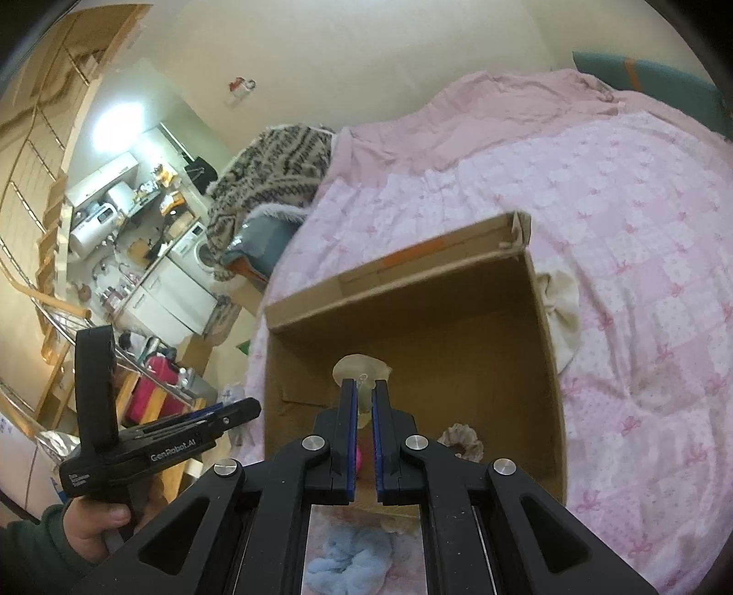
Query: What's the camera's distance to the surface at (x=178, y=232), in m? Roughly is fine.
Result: 2.51 metres
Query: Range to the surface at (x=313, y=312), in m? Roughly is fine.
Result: 0.28 metres
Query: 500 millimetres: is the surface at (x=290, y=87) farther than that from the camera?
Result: yep
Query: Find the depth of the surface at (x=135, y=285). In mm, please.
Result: 2143 millimetres
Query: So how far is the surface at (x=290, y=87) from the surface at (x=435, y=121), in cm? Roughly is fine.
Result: 88 centimetres
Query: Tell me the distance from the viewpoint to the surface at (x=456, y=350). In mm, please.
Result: 290 millimetres
